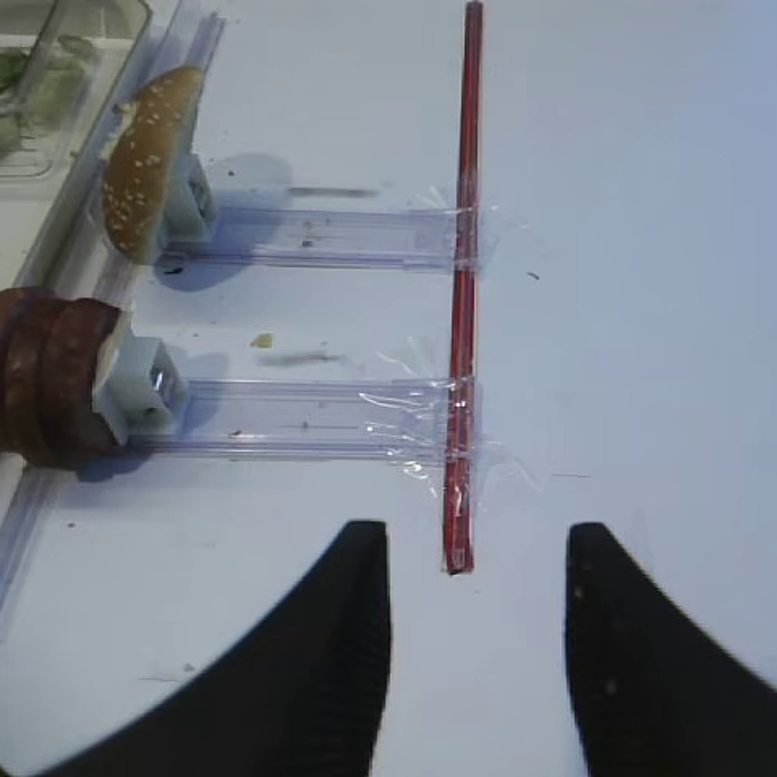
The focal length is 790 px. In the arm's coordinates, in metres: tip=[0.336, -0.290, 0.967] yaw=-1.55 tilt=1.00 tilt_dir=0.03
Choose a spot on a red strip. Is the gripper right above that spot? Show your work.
Red strip: at (465, 243)
Going straight down, the gripper lands at: (479, 775)
Offset right in the picture ≈ -0.008 m
Offset up in the picture ≈ 0.242 m
Picture right, in the arm's axes = (cos(yaw), sin(yaw)) = (cos(-1.55), sin(-1.55)) = (0.021, -1.000)
Picture up, in the arm's axes = (-sin(yaw), cos(yaw)) = (1.000, 0.021)
Move = offset right × picture right + offset up × picture up = -0.008 × (0.021, -1.000) + 0.242 × (1.000, 0.021) = (0.242, 0.013) m
New position = tip + move = (0.336, -0.290) + (0.242, 0.013) = (0.578, -0.277) m
Distance to move = √(0.242² + 0.013²) = 0.242 m
Lined up (within 0.02 m)? 0.242 ≥ 0.02, so no
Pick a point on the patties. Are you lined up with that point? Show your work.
Patties: at (29, 399)
Going straight down, the gripper lands at: (479, 775)
Offset right in the picture ≈ -0.157 m
Offset up in the picture ≈ 0.108 m
Picture right, in the arm's axes = (cos(yaw), sin(yaw)) = (cos(-1.55), sin(-1.55)) = (0.021, -1.000)
Picture up, in the arm's axes = (-sin(yaw), cos(yaw)) = (1.000, 0.021)
Move = offset right × picture right + offset up × picture up = -0.157 × (0.021, -1.000) + 0.108 × (1.000, 0.021) = (0.105, 0.159) m
New position = tip + move = (0.336, -0.290) + (0.105, 0.159) = (0.441, -0.131) m
Distance to move = √(0.105² + 0.159²) = 0.191 m
Lined up (within 0.02 m)? 0.191 ≥ 0.02, so no
